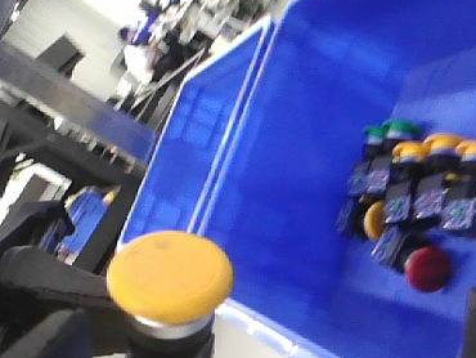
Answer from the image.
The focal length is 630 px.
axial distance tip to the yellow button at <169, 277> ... 7.2 centimetres
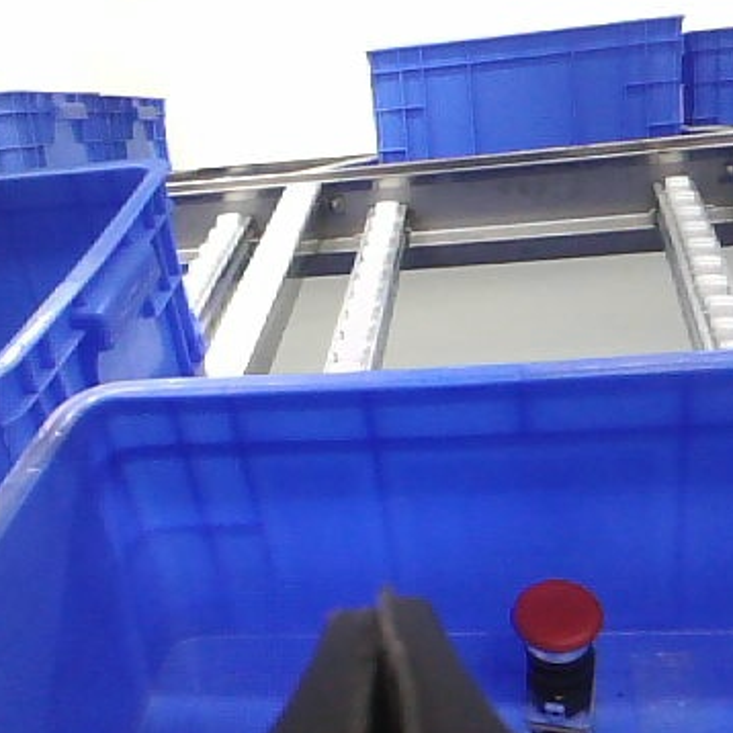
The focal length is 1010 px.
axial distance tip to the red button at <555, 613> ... 28.0 centimetres
